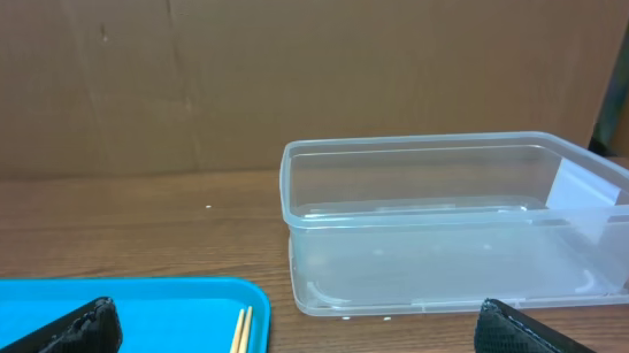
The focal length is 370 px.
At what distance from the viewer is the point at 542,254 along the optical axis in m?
0.315

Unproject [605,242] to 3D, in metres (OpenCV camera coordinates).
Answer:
(0.236, 0.053, 0.312)

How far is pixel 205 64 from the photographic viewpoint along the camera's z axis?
0.554m

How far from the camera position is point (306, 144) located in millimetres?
431

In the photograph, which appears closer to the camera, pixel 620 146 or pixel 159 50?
pixel 159 50

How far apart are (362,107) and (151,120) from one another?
34.0cm

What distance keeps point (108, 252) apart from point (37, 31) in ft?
1.146

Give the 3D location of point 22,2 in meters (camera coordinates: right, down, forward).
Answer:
(-0.408, -0.243, 0.499)

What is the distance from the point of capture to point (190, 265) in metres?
0.406

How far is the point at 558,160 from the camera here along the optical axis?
0.432 meters

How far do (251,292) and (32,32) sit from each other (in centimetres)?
50.2

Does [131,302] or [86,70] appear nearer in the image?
[131,302]

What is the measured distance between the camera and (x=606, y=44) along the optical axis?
579 millimetres

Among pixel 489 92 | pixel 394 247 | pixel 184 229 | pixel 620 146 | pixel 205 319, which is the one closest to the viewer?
pixel 394 247

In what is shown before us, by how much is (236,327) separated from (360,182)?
0.742ft

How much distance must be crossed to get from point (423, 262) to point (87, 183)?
0.556 m

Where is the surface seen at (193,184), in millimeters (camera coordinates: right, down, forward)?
(-194, 13, 591)

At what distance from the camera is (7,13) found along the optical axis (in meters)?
0.504

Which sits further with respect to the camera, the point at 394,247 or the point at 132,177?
the point at 132,177

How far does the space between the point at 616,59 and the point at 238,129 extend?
0.593m

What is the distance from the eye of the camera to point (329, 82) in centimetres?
57.9

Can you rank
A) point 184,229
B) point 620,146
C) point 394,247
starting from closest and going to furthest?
1. point 394,247
2. point 184,229
3. point 620,146

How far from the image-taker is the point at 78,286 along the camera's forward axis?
0.354 metres
